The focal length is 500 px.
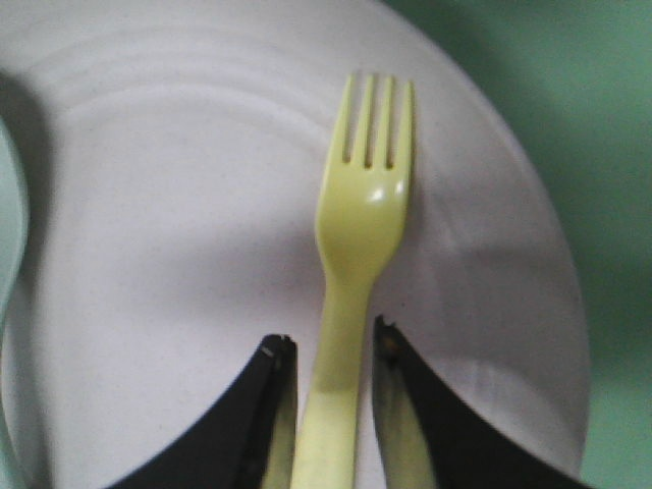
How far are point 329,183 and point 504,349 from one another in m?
0.066

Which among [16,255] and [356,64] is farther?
[16,255]

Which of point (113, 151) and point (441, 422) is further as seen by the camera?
point (113, 151)

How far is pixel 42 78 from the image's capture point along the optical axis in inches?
6.16

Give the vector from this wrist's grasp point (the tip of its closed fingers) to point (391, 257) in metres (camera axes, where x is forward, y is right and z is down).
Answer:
(0.029, 0.017, -0.025)

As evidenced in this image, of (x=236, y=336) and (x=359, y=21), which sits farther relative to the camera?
(x=236, y=336)

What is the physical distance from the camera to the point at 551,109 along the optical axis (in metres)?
0.139

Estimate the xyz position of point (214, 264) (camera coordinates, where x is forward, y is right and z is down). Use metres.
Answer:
(0.157, -0.034, 0.010)

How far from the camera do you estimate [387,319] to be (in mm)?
151

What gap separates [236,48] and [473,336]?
0.107m

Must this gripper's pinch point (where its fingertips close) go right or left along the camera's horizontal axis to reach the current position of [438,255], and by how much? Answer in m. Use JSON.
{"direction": "right", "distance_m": 0.031}

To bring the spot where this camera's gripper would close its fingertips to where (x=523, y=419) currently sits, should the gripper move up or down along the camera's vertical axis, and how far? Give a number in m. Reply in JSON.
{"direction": "down", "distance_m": 0.018}

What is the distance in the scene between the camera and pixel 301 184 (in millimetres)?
150

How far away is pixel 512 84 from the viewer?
14.0 centimetres

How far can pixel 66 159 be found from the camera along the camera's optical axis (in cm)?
15.9

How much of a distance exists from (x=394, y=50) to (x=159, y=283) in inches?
3.92

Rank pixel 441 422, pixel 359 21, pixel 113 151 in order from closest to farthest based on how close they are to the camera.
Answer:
1. pixel 441 422
2. pixel 359 21
3. pixel 113 151

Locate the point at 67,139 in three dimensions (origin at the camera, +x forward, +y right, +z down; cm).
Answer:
(15.9, -8.0, -2.9)

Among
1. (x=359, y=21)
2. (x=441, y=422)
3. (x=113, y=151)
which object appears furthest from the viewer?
(x=113, y=151)

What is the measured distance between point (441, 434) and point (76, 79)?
0.476 feet

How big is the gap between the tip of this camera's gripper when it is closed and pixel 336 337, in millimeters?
29

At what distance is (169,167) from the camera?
0.155m

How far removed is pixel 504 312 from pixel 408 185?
0.043m

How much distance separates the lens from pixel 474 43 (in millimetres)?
140

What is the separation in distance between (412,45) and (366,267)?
0.061 metres

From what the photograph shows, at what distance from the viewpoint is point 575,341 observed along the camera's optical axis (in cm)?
12.1

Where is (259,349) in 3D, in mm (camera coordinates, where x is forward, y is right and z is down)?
(103, -13, 24)
